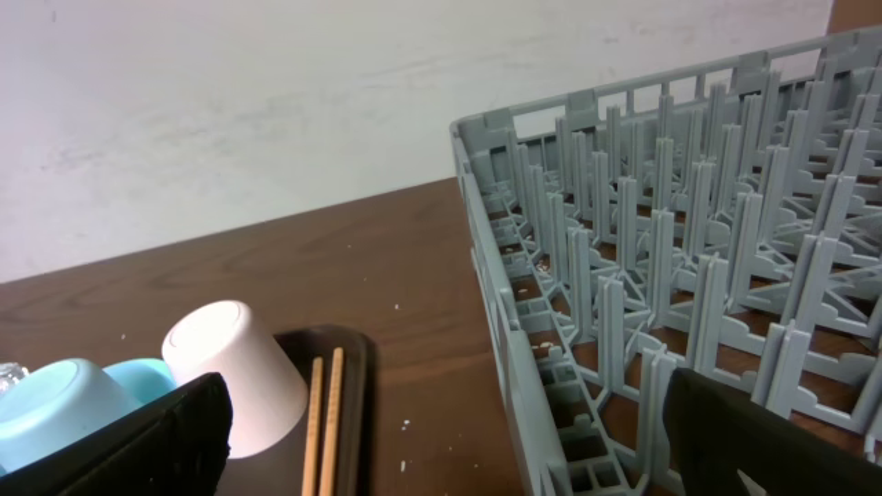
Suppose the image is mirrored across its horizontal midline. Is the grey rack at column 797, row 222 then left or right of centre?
right
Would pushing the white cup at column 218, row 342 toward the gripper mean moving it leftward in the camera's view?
no
